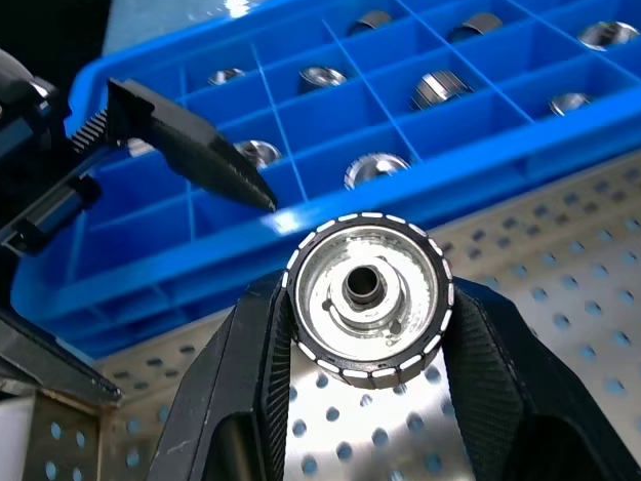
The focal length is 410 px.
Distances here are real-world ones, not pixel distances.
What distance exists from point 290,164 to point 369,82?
7.9cm

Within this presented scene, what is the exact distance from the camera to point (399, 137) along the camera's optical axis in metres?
0.21

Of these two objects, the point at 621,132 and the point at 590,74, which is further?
the point at 590,74

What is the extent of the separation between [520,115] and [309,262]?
6.46 inches

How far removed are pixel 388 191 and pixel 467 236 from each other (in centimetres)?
4.4

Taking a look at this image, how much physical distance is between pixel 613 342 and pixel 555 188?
0.224 ft

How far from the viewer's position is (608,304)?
177 mm

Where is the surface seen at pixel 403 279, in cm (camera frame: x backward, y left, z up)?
(-8.8, -1.8, -0.8)

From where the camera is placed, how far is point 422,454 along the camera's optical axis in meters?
0.16

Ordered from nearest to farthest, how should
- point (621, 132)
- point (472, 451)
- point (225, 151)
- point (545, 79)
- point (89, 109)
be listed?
1. point (472, 451)
2. point (225, 151)
3. point (621, 132)
4. point (545, 79)
5. point (89, 109)

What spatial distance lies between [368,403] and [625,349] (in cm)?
10.7

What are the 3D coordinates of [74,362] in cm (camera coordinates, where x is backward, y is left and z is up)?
(-13.0, 8.1, -4.0)

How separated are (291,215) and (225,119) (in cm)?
15.3

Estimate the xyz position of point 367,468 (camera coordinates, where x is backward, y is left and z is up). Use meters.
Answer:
(-0.158, -0.018, -0.089)

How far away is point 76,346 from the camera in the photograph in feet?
0.58

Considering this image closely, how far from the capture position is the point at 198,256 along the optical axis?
0.525 ft

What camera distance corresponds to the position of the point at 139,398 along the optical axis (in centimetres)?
18.9

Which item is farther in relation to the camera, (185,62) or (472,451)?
(185,62)

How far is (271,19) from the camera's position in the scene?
300 millimetres

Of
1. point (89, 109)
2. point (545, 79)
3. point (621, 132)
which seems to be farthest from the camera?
point (89, 109)

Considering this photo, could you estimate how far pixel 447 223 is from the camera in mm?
180

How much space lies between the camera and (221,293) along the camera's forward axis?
176mm

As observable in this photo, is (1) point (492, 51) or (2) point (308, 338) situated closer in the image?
(2) point (308, 338)
